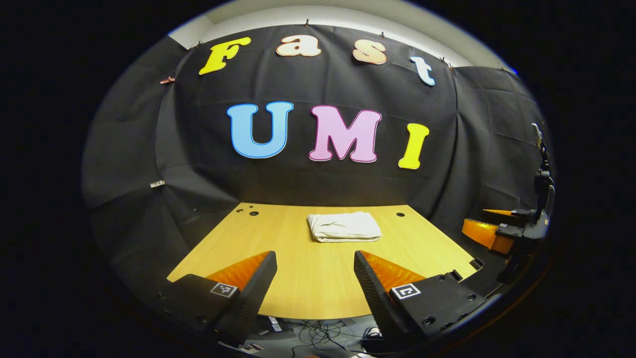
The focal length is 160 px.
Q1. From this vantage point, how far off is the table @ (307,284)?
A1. 392 mm

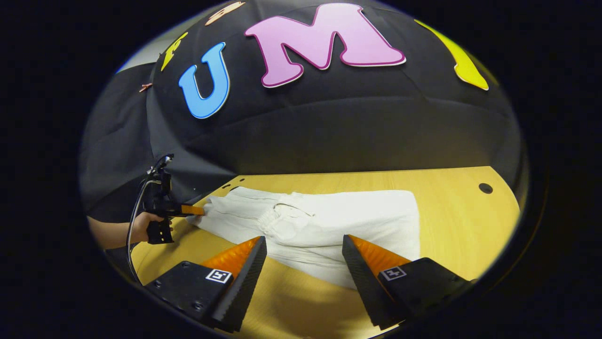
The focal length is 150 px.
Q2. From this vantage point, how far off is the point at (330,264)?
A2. 181 mm

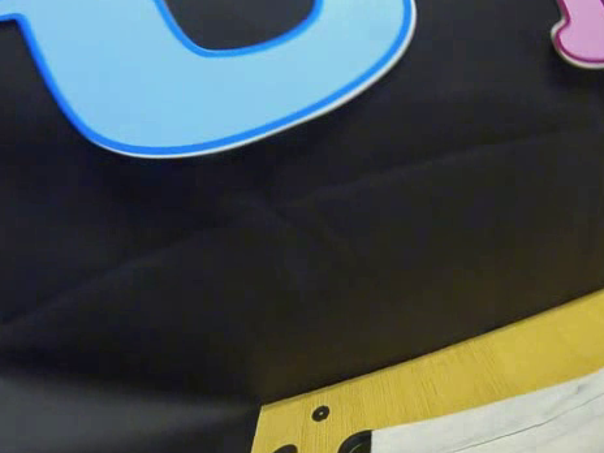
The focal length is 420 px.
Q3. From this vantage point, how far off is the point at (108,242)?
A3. 378 mm

